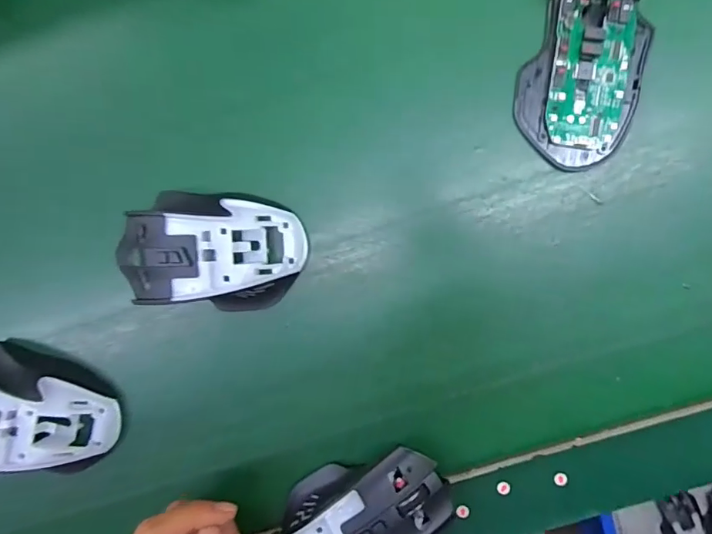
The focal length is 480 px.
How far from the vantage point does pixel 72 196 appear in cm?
75.1

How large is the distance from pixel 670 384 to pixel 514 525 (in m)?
0.138

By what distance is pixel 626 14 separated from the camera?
0.880 feet

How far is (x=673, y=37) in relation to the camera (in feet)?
1.664

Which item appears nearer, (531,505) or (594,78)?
(594,78)

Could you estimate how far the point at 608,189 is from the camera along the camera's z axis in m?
0.290

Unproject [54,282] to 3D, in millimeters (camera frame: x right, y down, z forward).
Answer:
(-453, 22, 779)

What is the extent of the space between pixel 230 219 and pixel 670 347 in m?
0.291

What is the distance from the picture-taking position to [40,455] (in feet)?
1.077

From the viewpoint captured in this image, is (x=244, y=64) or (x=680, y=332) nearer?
(x=680, y=332)

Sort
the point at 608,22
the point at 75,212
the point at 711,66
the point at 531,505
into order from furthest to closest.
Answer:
the point at 75,212
the point at 711,66
the point at 531,505
the point at 608,22

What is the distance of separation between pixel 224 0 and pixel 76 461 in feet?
1.380

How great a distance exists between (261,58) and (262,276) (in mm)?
345

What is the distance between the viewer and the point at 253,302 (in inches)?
12.53

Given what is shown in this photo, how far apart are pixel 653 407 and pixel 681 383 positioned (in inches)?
0.96

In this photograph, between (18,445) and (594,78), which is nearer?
(594,78)

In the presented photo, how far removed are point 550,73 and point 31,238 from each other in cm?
70.9

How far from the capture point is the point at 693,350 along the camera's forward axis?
0.294m

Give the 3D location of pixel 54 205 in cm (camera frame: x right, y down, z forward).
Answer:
(-43.6, -9.2, 74.7)

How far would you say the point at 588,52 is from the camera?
0.908 feet

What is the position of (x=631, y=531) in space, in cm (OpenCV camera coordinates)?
(51.7, 49.4, 86.2)

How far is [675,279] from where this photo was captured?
291 mm

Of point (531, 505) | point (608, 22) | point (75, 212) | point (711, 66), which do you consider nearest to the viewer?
point (608, 22)
